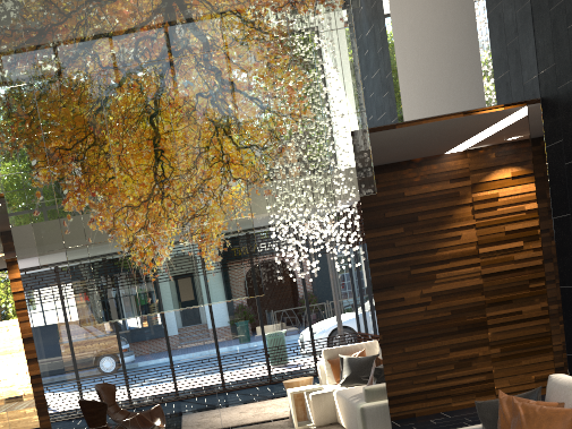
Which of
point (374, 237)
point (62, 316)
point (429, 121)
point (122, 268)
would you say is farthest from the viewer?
point (374, 237)

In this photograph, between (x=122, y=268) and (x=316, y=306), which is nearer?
(x=122, y=268)

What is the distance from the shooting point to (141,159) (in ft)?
23.6

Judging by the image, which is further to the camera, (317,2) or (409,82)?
(409,82)

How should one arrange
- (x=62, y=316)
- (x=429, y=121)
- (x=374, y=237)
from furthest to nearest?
(x=374, y=237) > (x=429, y=121) > (x=62, y=316)

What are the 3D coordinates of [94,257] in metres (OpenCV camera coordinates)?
(-1.37, 0.29, 7.11)

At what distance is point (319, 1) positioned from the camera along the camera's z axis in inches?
292

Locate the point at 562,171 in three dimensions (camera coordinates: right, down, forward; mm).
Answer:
(2136, -291, 8150)

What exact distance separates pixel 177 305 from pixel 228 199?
32.4 inches

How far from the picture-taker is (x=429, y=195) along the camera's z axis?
37.2ft

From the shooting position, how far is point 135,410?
794 centimetres

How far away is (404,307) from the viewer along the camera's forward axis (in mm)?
11202

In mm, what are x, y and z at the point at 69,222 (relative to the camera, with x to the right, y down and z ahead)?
(-1536, 47, 7109)

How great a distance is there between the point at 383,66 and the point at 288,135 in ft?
4.63

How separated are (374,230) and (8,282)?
8048 mm

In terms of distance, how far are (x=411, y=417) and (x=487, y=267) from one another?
1.84 m

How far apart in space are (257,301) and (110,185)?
1658 millimetres

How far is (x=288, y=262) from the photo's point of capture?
8163 millimetres

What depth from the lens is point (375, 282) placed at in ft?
36.7

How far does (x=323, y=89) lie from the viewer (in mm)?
7367

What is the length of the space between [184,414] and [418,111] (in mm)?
3053

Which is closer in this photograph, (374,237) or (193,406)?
(193,406)

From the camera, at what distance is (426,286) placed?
11245mm
